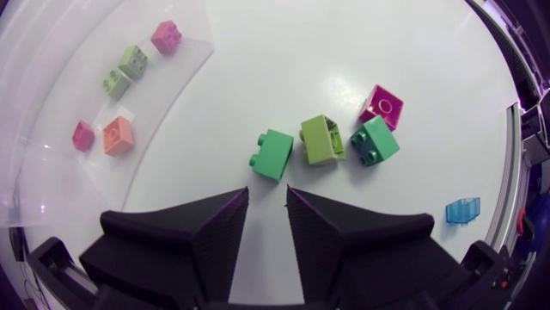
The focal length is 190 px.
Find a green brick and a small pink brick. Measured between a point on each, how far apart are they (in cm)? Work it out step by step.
Green brick: at (268, 162), depth ≈ 12.9 cm
Small pink brick: at (167, 35), depth ≈ 13.3 cm
Gap in the image plane ≈ 13.4 cm
Depth gap = 13.3 − 12.9 = 0.4 cm
Distance = √(gap in the image plane² + depth gap²) = √(13.4² + 0.4²) = 13.4 cm
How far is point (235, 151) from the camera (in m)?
0.17
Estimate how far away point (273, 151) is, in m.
0.13
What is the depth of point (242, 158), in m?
0.16
